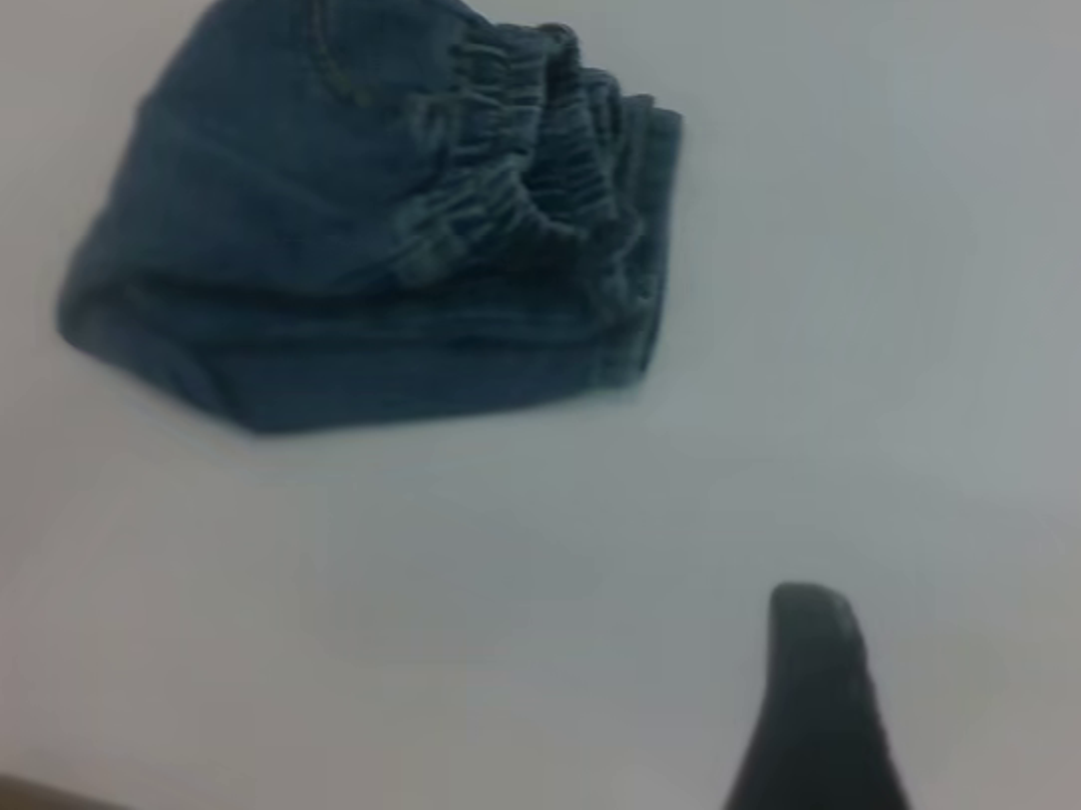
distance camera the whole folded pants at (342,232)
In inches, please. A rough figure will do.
21 inches
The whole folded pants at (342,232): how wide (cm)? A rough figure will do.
26 centimetres
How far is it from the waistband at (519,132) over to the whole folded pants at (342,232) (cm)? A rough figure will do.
9 centimetres
